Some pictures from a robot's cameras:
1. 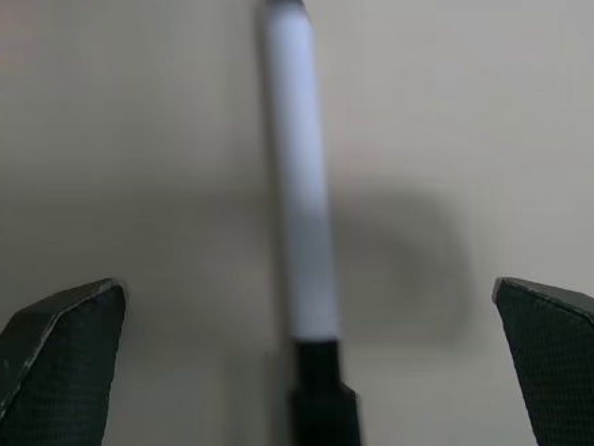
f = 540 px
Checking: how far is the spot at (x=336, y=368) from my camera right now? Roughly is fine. 10 cm.
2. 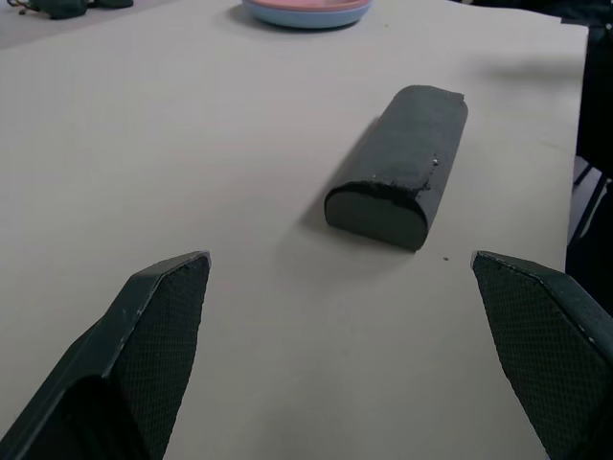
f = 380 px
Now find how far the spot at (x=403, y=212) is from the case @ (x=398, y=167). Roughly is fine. My estimate is 3 cm.
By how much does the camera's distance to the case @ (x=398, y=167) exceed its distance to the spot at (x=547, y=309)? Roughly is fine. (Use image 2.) Something like 13 cm.
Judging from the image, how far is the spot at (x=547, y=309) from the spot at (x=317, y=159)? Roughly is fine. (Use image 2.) 21 cm or so.
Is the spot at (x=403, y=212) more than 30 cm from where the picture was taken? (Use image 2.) no
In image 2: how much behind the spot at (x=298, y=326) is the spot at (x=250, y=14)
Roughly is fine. Roughly 37 cm farther from the camera.
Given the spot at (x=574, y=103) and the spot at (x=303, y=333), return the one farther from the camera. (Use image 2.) The spot at (x=574, y=103), I'd say.
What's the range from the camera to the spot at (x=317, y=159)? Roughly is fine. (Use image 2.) The camera is 26 cm from the spot at (x=317, y=159).
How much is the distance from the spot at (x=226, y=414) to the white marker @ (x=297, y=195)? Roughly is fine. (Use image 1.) Best guess: 5 cm.
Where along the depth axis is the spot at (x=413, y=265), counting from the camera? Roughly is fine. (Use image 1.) Depth: 11 cm.
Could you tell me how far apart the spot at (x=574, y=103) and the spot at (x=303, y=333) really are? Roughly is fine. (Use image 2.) Straight line: 36 cm.
